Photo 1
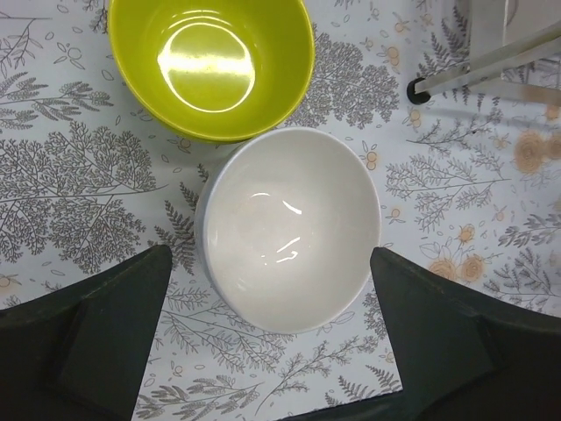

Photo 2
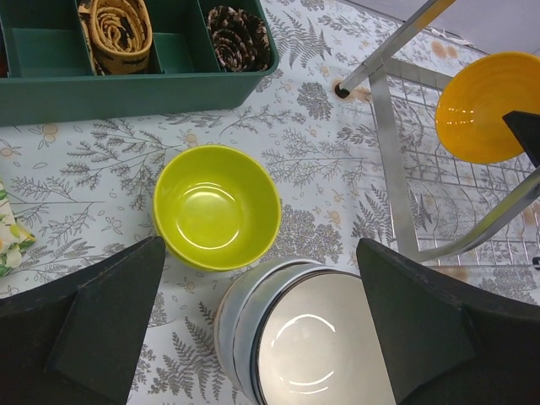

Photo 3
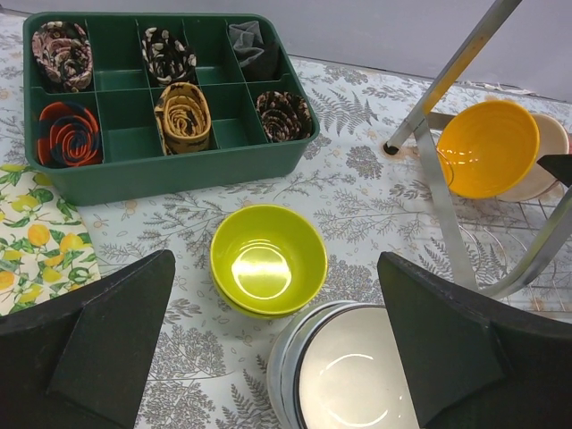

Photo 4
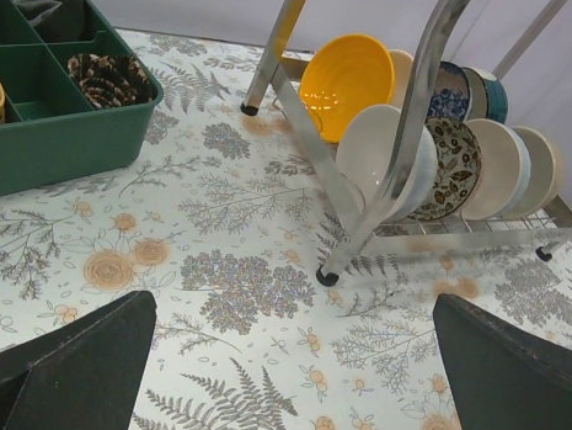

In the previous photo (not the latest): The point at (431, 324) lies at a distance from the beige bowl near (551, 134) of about 45.4 cm.
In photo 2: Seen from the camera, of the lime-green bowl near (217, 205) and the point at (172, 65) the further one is the point at (172, 65).
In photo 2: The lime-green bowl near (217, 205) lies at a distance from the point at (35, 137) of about 18.4 cm.
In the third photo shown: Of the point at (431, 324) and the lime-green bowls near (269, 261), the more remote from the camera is the lime-green bowls near (269, 261).
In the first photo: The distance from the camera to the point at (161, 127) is 25.5 cm.
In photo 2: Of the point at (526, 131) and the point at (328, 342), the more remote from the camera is the point at (526, 131).
